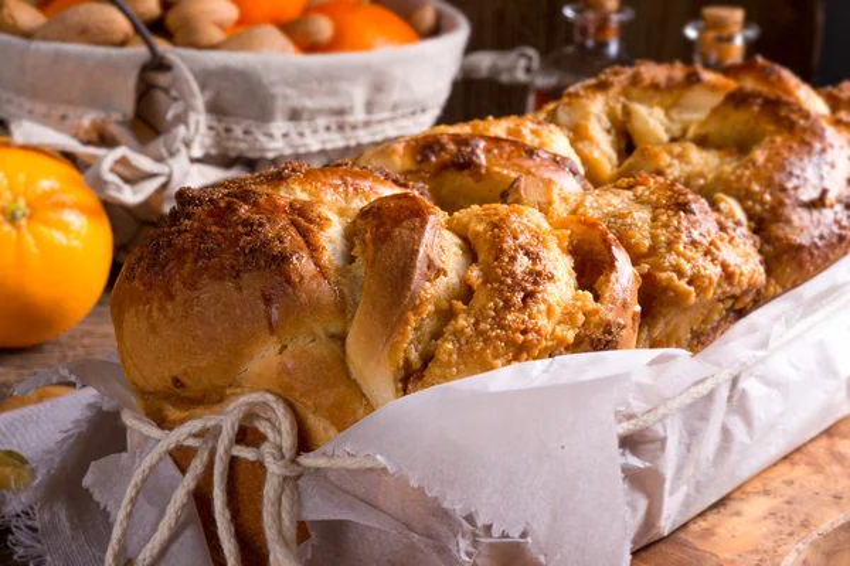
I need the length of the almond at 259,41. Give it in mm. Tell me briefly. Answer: Probably 37 mm.
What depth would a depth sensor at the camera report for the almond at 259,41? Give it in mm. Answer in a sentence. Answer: It's roughly 892 mm from the lens.
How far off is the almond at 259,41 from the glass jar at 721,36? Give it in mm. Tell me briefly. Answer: Estimated: 274 mm.
